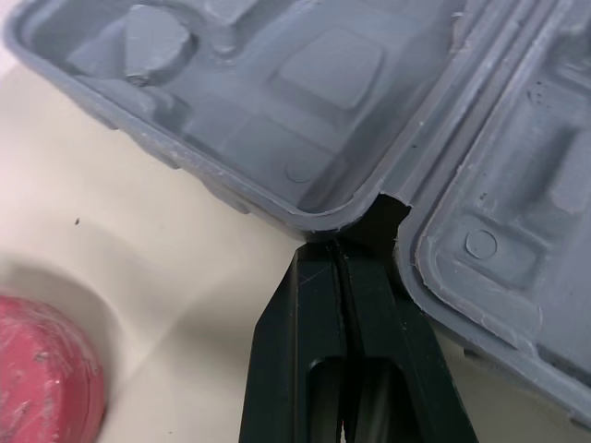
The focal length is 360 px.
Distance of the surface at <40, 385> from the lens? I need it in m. ~0.080 m.
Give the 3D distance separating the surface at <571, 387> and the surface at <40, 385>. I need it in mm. ~110 mm.
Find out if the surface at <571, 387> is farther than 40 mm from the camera Yes.
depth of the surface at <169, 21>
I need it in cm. ~11.6 cm.
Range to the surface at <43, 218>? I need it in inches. ~4.4 in.
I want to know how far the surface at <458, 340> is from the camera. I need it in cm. ~7.3 cm.
